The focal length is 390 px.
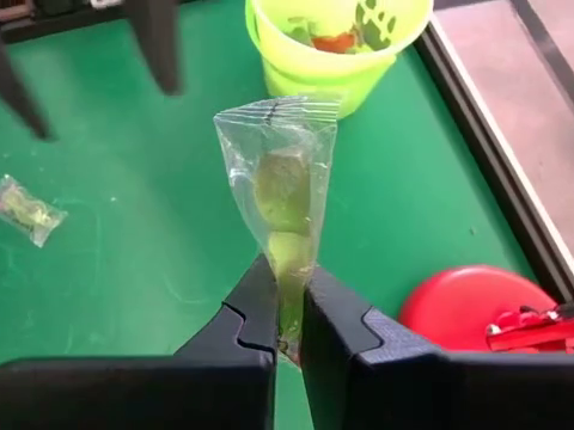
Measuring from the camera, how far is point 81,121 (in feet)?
1.244

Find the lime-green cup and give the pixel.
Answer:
[337, 48]

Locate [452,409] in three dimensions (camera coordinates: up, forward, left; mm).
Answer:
(-18, 38, -16)

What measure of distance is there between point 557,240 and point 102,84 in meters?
0.472

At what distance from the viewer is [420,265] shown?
1.189ft

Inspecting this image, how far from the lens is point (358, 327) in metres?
0.068

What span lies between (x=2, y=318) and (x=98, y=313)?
0.082 metres

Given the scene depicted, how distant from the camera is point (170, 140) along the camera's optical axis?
0.381 m

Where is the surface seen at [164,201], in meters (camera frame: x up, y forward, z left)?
(0.013, 0.360, 0.116)

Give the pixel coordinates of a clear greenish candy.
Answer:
(281, 204)

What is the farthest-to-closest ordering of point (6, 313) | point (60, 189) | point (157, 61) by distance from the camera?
point (60, 189) → point (6, 313) → point (157, 61)

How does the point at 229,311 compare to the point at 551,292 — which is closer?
the point at 229,311

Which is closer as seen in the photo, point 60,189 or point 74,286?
point 74,286

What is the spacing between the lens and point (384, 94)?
16.49 inches

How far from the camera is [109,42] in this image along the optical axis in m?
0.413

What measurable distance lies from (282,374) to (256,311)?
0.274m

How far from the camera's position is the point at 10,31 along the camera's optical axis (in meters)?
0.391

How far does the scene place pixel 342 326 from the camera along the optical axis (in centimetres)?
6.8

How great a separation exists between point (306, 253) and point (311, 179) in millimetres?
18
